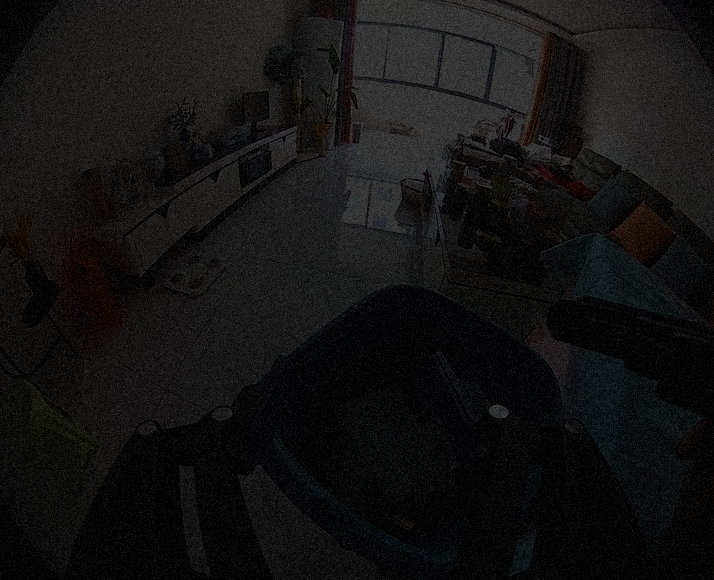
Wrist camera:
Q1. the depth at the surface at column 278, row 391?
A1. I'd estimate 0.09 meters.

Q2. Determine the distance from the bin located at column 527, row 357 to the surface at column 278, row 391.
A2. Roughly 0.20 meters in a straight line.

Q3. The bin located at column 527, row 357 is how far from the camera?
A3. The depth is 0.20 meters.

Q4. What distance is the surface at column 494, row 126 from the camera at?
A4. 3.55 meters from the camera.

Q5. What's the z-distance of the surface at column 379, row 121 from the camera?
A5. Estimated at 4.27 meters.

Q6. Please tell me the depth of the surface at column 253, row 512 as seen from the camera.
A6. It's 0.50 meters away.

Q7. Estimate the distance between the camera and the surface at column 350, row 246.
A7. It's about 1.51 meters away.

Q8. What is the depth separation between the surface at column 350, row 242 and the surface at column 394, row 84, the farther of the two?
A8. Looks like 2.30 meters.

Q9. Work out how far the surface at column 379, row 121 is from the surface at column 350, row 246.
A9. approx 3.92 meters

